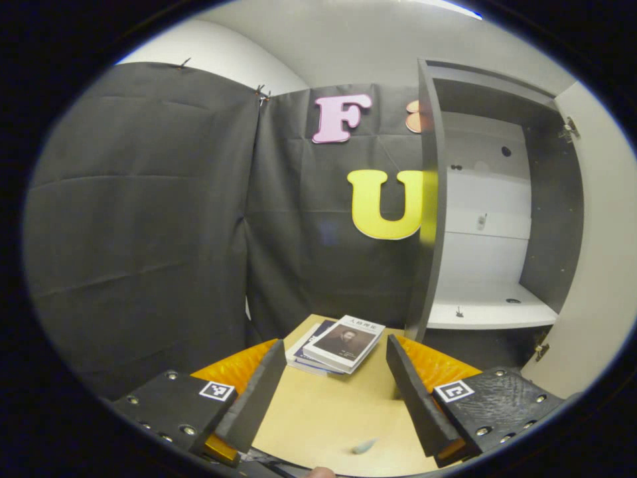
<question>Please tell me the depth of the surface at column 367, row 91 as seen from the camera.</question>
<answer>33.0 inches.</answer>
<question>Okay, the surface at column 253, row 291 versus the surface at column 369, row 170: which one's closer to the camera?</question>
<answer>The surface at column 369, row 170.</answer>
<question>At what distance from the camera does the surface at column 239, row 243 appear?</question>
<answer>42.4 inches.</answer>
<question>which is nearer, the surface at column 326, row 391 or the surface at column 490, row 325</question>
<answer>The surface at column 490, row 325.</answer>
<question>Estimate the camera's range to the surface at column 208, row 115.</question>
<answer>33.0 inches.</answer>
